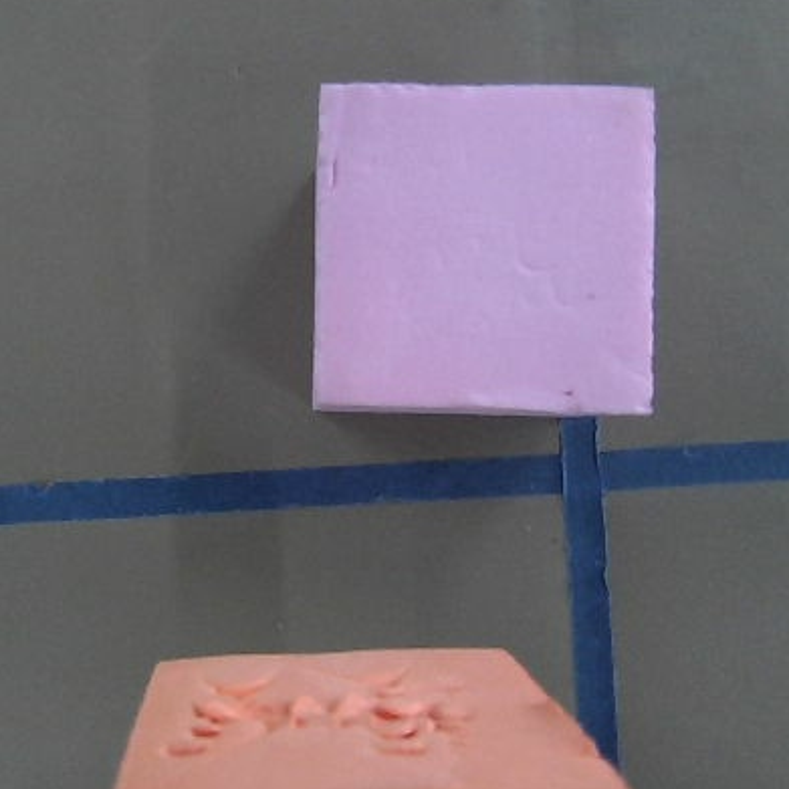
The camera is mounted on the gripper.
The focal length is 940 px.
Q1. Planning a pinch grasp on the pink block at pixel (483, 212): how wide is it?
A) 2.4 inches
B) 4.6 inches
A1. A

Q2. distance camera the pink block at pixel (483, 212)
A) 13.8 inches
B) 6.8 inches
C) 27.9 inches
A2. B

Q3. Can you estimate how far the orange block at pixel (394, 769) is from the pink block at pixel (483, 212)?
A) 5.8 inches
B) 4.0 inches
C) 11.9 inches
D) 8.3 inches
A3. B

